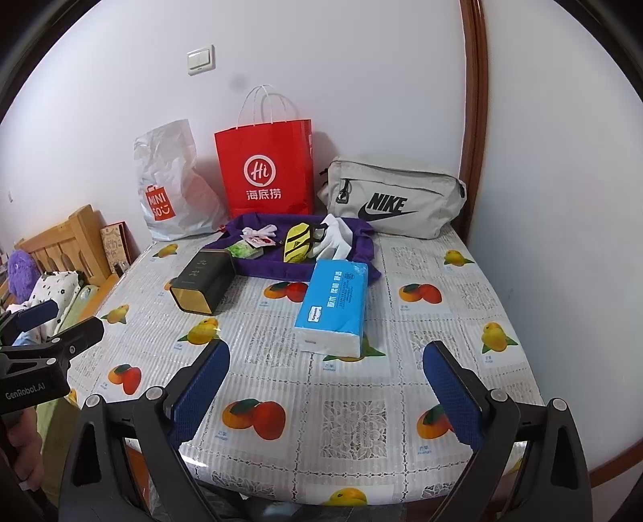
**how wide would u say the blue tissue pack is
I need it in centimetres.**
9

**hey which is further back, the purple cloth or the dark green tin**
purple cloth

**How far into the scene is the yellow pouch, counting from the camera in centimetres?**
51

